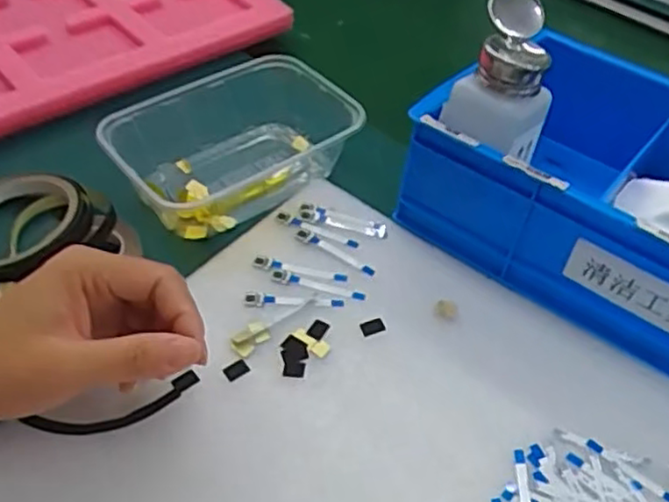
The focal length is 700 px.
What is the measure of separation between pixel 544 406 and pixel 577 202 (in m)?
0.114

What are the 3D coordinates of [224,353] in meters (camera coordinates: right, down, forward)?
(-0.063, 0.058, 0.395)

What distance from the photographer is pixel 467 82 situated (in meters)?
0.412

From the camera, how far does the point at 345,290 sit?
17.00 inches

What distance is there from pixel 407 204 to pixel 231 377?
0.168 m

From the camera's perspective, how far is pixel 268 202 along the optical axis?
50.0cm

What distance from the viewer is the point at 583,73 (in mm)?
490

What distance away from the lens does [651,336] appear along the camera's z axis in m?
0.401

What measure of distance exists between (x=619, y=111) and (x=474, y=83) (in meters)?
0.177

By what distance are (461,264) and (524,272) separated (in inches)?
1.61

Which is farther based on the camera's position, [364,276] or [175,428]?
[364,276]

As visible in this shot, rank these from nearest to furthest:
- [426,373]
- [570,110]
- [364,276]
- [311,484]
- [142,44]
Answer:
[311,484] → [426,373] → [364,276] → [570,110] → [142,44]

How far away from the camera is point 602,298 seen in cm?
40.9

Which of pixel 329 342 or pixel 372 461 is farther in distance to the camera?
pixel 329 342

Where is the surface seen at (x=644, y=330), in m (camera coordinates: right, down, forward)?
(0.180, 0.046, 0.402)

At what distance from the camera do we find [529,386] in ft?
1.283

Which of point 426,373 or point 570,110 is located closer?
point 426,373

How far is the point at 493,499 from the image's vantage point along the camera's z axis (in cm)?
34.3

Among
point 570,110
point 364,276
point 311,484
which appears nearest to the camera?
point 311,484

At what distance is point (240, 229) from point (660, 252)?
265mm

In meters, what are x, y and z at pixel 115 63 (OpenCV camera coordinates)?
(-0.207, -0.177, 0.658)

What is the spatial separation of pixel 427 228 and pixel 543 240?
0.082m

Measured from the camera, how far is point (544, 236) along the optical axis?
1.353 ft
